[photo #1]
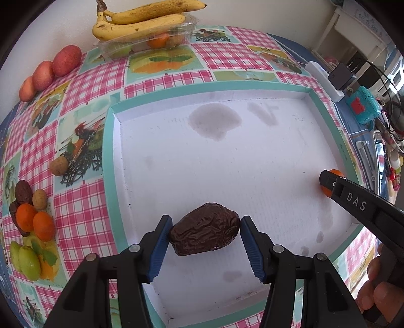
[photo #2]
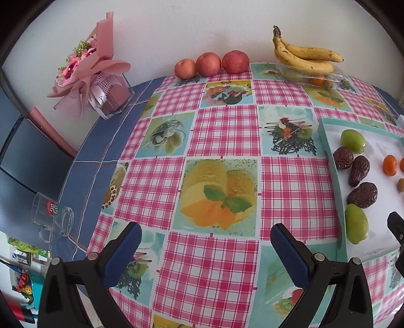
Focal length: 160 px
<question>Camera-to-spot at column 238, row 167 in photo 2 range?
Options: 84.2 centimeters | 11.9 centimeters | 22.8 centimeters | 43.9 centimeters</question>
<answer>22.8 centimeters</answer>
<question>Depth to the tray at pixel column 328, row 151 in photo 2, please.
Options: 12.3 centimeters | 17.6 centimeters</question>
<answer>17.6 centimeters</answer>
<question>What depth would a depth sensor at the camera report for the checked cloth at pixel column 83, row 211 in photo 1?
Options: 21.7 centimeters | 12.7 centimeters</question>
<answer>12.7 centimeters</answer>
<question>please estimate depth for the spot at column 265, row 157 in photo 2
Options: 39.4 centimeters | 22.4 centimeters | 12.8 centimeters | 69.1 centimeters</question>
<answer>22.4 centimeters</answer>
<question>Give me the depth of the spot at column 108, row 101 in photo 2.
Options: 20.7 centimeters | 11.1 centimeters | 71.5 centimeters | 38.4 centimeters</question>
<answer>38.4 centimeters</answer>
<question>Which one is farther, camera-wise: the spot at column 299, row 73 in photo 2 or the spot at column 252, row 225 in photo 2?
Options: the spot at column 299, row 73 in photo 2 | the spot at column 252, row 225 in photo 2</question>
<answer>the spot at column 299, row 73 in photo 2</answer>
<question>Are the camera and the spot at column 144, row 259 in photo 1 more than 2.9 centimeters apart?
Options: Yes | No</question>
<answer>Yes</answer>
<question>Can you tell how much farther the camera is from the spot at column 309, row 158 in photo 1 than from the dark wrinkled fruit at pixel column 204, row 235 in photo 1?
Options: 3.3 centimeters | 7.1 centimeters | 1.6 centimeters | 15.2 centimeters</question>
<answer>7.1 centimeters</answer>
